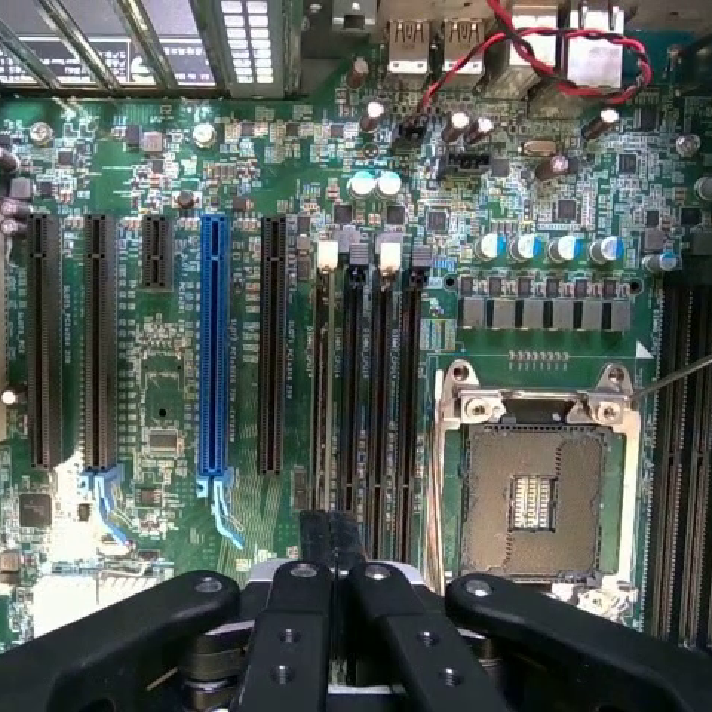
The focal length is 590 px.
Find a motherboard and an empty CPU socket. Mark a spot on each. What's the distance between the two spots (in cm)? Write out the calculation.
Motherboard: pixel (169, 407), depth ~ 21.0 cm
Empty CPU socket: pixel (531, 476), depth ~ 21.0 cm
Difference across the image ~ 13.3 cm
Depth difference = 21.0 - 21.0 = 0.0 cm
Total distance = sqrt(difference across the image**2 + depth difference**2) = sqrt(13.3**2 + 0.0**2) = 13.3 cm
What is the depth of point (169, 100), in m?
0.204
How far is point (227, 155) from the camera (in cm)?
20.5
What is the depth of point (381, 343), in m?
0.206
